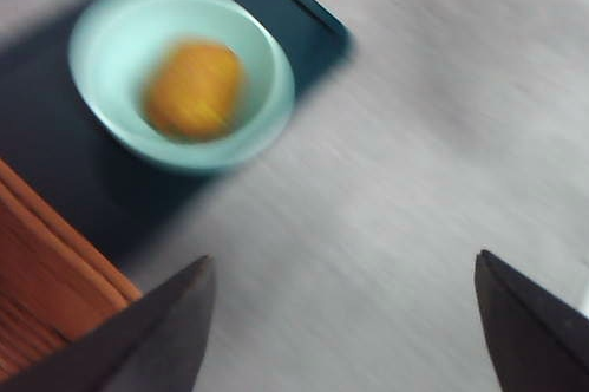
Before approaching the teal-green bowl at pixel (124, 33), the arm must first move 14 cm left and 1 cm up.
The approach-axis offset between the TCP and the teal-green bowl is 24 cm.
